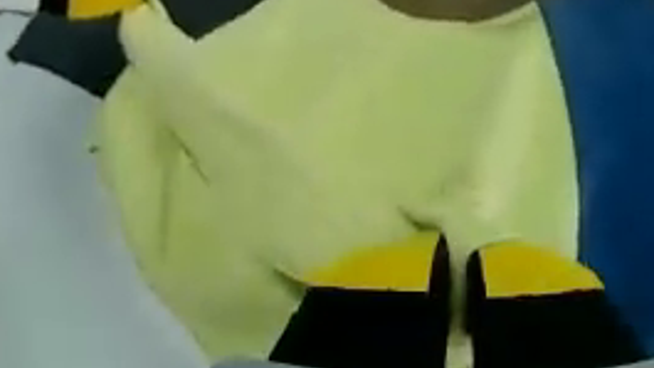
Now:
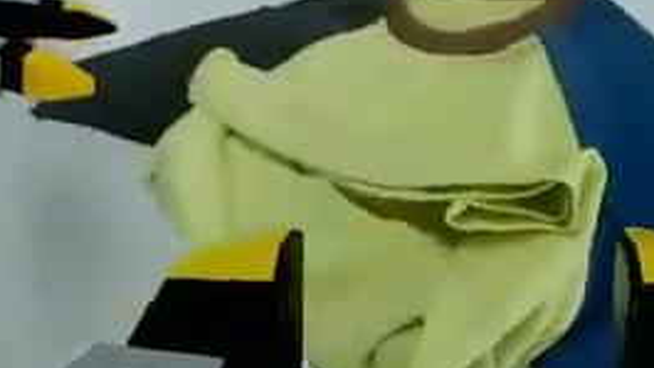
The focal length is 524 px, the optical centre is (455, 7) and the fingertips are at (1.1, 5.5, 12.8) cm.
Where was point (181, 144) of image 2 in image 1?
[118, 109]
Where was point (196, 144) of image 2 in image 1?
[132, 110]
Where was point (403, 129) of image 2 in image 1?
[369, 107]
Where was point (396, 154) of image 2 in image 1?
[357, 136]
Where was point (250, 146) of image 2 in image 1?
[191, 116]
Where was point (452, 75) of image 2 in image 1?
[433, 44]
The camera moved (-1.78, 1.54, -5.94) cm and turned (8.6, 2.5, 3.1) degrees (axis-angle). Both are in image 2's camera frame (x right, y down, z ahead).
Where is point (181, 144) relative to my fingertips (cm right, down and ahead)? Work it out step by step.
Match in image 1: (118, 109)
Lens distortion: too large to triangulate
Depth ~ 28.4 cm
Right of the camera ~ -16.9 cm
Down from the camera ~ 8.4 cm
Offset = (right, down, depth) - fingertips = (-16.9, 8.4, 28.4) - (1.1, 5.5, 12.8) = (-18.0, 2.9, 15.6) cm
Between the fingers? no
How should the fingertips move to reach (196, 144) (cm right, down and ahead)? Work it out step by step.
Match in image 1: (132, 110)
Lens distortion: too large to triangulate
Depth ~ 28.7 cm
Right of the camera ~ -15.9 cm
Down from the camera ~ 8.4 cm
Offset = (right, down, depth) - fingertips = (-15.9, 8.4, 28.7) - (1.1, 5.5, 12.8) = (-17.0, 2.9, 15.9) cm
Between the fingers? no
